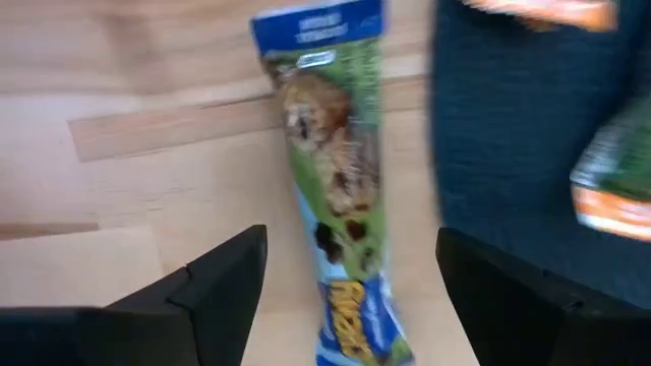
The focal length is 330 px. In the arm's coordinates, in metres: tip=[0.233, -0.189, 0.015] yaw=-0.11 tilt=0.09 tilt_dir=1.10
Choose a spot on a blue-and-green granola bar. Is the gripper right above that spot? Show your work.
Blue-and-green granola bar: at (334, 193)
Going straight down, the gripper lands at: (354, 230)
Offset right in the picture: about -0.008 m
Offset up in the picture: about 0.014 m
Picture right, in the arm's axes = (cos(yaw), sin(yaw)) = (cos(-0.11), sin(-0.11)) = (0.994, -0.110)
Picture up, in the arm's axes = (-sin(yaw), cos(yaw)) = (0.110, 0.994)
Move = offset right * picture right + offset up * picture up = -0.008 * (0.994, -0.110) + 0.014 * (0.110, 0.994) = (-0.006, 0.015) m
Target = tip + move = (0.233, -0.189) + (-0.006, 0.015) = (0.227, -0.174) m
Distance to move = sqrt((-0.006)^2 + 0.015^2) = 0.016 m
Lined up (within 0.02 m)? 0.016 < 0.02, so yes
